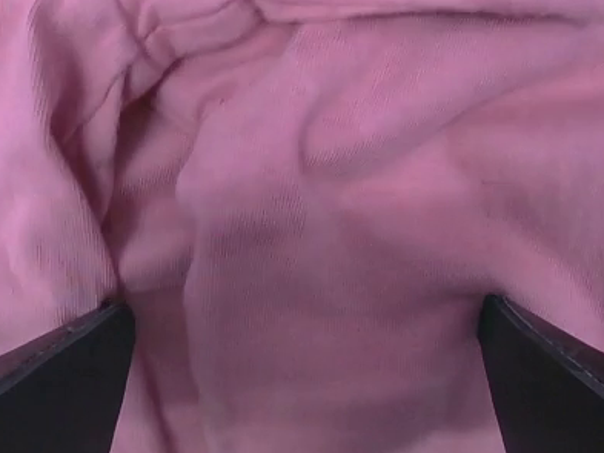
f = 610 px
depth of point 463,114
I'd estimate 13.6 centimetres.
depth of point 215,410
I'd estimate 15.9 centimetres.
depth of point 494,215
I'd estimate 14.1 centimetres.
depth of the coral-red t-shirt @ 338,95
I'd estimate 13.4 centimetres.
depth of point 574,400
I'd estimate 9.2 centimetres.
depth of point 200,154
I'd estimate 13.9 centimetres.
